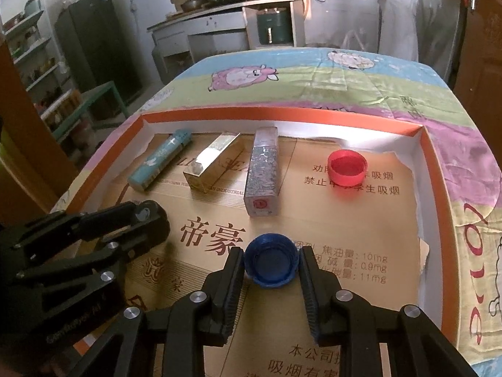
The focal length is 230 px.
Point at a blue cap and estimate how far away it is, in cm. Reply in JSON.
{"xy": [272, 258], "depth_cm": 12.1}
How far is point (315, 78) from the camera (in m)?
0.291
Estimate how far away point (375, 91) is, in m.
0.258
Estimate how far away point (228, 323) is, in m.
0.071
